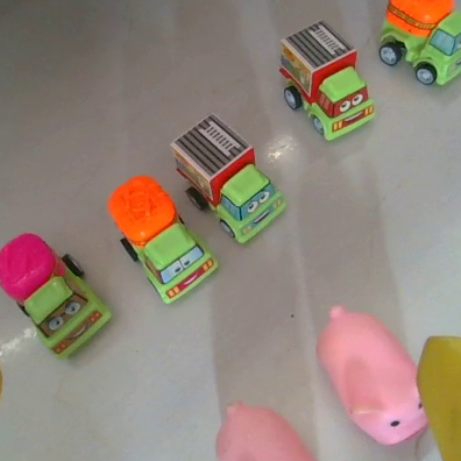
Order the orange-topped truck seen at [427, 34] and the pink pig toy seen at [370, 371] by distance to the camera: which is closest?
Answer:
The pink pig toy
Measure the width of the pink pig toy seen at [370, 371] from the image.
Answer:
28 mm
